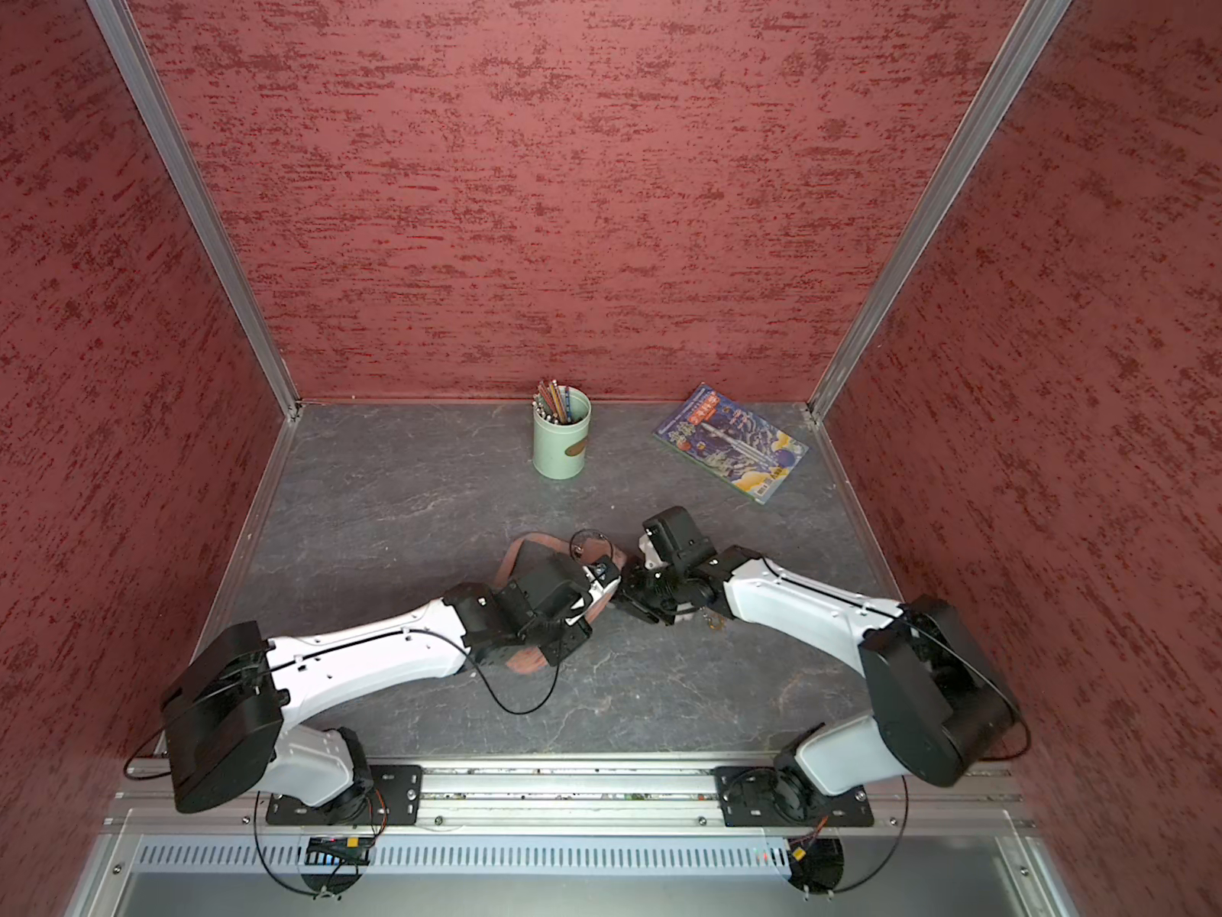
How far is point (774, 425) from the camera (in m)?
1.186
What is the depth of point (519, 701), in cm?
83.6
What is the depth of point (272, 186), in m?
0.899
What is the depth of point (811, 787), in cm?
64.3
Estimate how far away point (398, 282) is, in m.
1.034
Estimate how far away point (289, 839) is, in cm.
72.1
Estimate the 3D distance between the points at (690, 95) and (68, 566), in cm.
103.0
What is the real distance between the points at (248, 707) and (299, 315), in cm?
86.1
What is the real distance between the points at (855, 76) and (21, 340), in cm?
110.7
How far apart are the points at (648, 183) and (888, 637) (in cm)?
73.6
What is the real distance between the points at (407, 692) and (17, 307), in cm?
68.6
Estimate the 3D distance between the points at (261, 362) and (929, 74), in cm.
122.9
